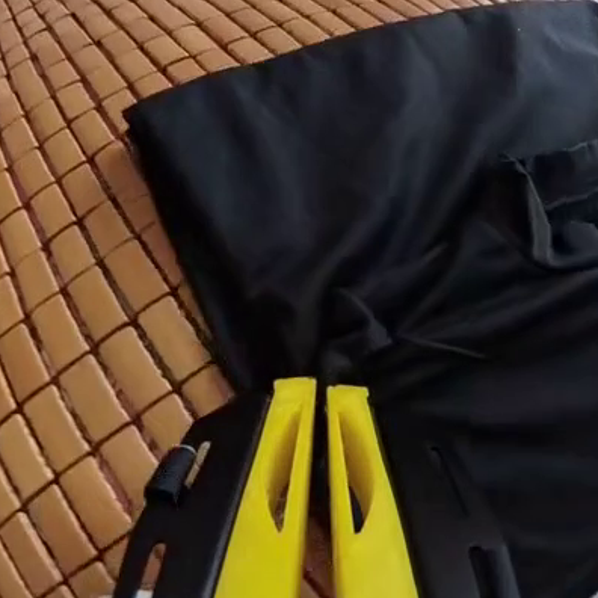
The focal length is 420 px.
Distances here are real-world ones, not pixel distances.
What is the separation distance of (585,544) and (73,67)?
47.0cm

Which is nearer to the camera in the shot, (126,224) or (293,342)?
(293,342)

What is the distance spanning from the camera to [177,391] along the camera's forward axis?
19.3 centimetres

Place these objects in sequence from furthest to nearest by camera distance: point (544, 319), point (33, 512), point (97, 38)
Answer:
point (97, 38) → point (544, 319) → point (33, 512)

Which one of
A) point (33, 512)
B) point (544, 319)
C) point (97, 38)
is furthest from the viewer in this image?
point (97, 38)

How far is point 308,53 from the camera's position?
0.250 m

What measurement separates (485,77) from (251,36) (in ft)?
0.574

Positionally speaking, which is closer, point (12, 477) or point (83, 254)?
point (12, 477)

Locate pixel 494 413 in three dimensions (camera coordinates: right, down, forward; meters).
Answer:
(0.096, 0.053, 0.188)

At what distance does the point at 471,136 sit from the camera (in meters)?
0.233

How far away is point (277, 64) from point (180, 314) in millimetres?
164

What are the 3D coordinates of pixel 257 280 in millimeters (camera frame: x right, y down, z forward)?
(-19, -9, 199)

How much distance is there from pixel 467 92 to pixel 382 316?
0.160 m

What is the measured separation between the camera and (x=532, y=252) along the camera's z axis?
0.700ft

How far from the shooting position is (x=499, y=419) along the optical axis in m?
0.187

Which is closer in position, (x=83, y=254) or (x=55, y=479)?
(x=55, y=479)

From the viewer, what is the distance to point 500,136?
234 mm

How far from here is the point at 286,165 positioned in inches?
8.80

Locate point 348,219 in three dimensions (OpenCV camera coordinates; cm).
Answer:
(2.4, -4.0, 21.1)

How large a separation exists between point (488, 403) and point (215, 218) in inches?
6.41

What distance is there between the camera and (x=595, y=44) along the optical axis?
0.301 metres

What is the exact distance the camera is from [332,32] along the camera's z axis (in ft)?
1.001
